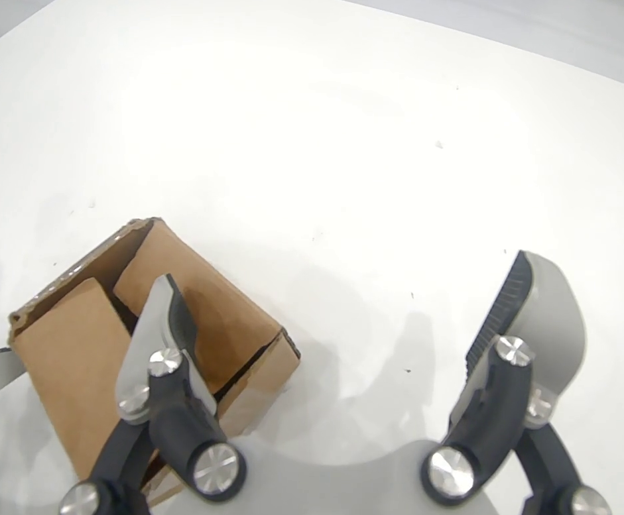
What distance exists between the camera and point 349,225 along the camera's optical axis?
0.749 feet

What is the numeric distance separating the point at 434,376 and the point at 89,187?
282mm

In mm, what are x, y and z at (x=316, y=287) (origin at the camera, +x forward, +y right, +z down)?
(208, 6, 20)

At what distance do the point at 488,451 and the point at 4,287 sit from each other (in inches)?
11.36

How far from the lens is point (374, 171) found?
0.250 metres

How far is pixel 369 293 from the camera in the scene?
20.5cm

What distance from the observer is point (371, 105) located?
0.285 m

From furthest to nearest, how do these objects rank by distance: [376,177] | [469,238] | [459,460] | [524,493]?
[376,177] > [469,238] > [524,493] > [459,460]

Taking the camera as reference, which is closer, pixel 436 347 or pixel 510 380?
pixel 510 380

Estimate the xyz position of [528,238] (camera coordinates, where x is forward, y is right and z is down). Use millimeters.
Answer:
(219, 157, -13)

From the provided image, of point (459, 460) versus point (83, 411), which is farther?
point (83, 411)

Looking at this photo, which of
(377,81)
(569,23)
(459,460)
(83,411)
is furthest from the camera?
(569,23)

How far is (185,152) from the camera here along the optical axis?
26.5cm

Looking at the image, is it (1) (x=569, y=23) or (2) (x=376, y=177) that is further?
(1) (x=569, y=23)

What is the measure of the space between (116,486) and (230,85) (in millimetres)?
317

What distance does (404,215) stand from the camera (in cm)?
23.1

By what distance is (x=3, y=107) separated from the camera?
0.302 meters

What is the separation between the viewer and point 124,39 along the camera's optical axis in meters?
0.343

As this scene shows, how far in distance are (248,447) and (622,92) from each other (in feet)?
1.438

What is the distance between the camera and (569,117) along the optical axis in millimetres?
272

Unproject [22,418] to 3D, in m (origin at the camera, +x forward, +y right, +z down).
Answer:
(0.178, -0.164, 0.092)

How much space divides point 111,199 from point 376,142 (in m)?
0.214

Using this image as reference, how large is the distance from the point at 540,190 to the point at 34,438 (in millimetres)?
371
